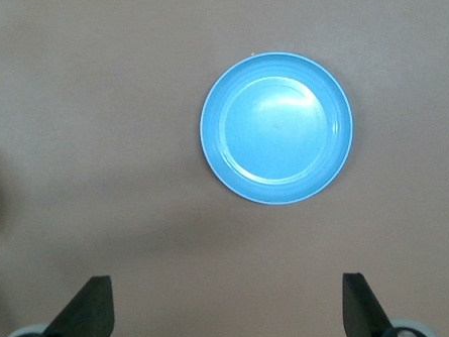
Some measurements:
Where along the depth axis is the plate, counting from the camera?
(A) 518 millimeters
(B) 1125 millimeters
(C) 2444 millimeters
-> (A) 518 millimeters
Determine the physical width of the plate.
(A) 196 millimeters
(B) 121 millimeters
-> (A) 196 millimeters
